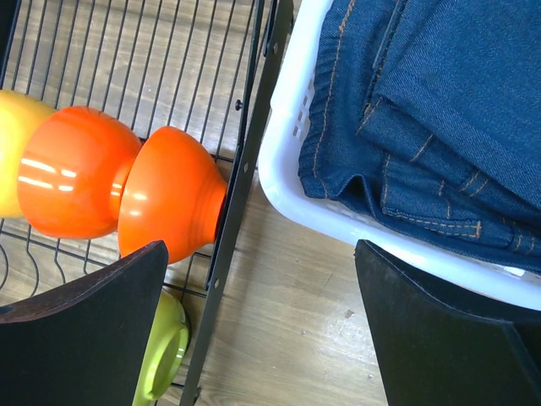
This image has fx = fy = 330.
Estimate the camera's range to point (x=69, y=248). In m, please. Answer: Somewhere near 0.352 metres.
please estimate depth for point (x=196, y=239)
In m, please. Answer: Looks like 0.243 metres.
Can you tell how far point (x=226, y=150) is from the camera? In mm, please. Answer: It's 317 millimetres away.
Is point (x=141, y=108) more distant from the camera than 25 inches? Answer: no
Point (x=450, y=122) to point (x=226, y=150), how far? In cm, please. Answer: Somewhere around 20.0 centimetres.
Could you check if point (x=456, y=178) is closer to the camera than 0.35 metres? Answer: yes
